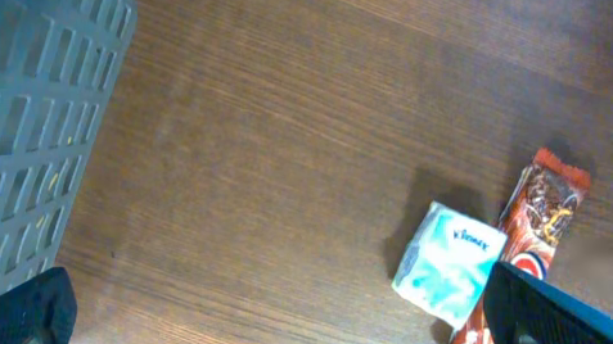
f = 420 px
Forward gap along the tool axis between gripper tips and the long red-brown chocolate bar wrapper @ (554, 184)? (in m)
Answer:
Around 0.184 m forward.
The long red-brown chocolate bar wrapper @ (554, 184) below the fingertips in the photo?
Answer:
No.
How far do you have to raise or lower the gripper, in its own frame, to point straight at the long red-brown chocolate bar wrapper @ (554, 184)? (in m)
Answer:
Go 0.087 m down.
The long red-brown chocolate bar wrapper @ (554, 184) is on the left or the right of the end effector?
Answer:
Hmm, right.
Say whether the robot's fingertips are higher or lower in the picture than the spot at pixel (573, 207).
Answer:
In the picture, the robot's fingertips appear lower than the spot at pixel (573, 207).
